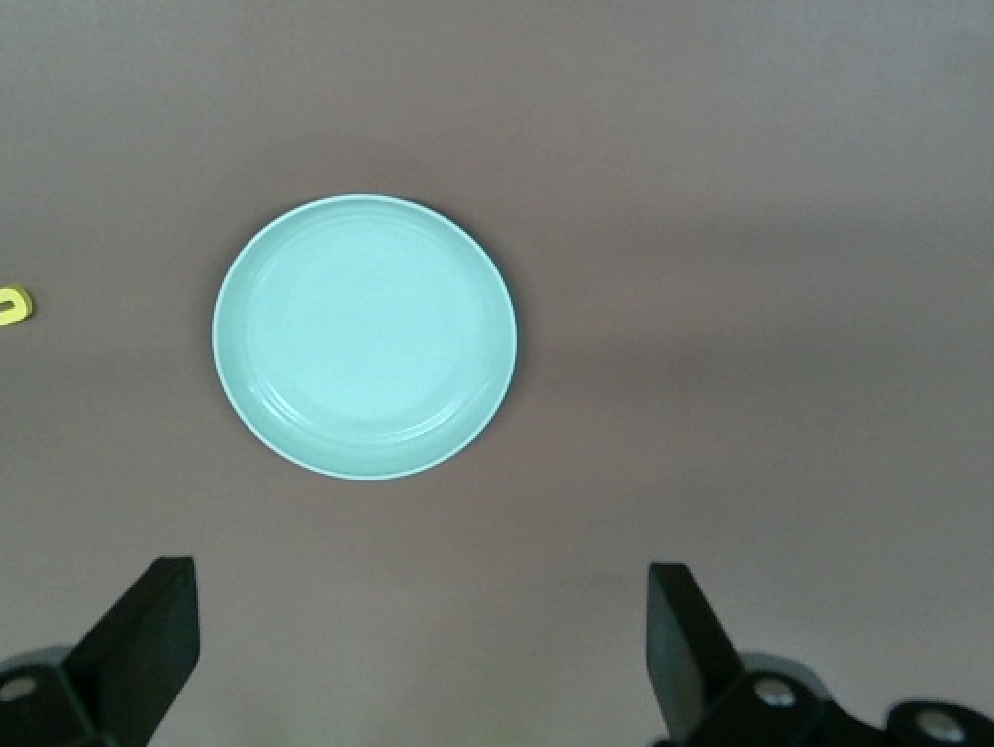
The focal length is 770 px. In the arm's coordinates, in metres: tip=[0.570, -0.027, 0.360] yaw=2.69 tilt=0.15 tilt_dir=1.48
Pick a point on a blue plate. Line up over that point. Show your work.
Blue plate: at (363, 327)
Spot straight below the gripper: (427, 252)
Error right in the picture ≈ -0.045 m
Error up in the picture ≈ -0.052 m
Picture right, in the arm's axes = (cos(yaw), sin(yaw)) = (cos(2.69), sin(2.69)) = (-0.900, 0.436)
Picture up, in the arm's axes = (-sin(yaw), cos(yaw)) = (-0.436, -0.900)
Move = error right × picture right + error up × picture up = -0.045 × (-0.900, 0.436) + (-0.052) × (-0.436, -0.900) = (0.063, 0.027) m
Target = tip + move = (0.570, -0.027) + (0.063, 0.027) = (0.633, 0.000) m
Length of the move = √(0.063² + 0.027²) = 0.069 m
Lined up before the move (within 0.02 m)? 0.069 ≥ 0.02, so no
